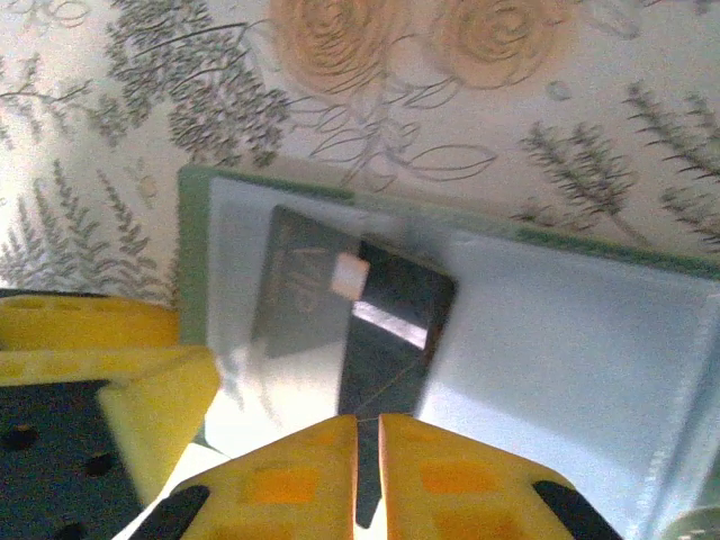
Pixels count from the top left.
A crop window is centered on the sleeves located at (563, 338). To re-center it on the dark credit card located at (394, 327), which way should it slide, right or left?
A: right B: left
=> B
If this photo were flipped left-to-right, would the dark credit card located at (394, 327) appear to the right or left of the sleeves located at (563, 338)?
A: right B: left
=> A
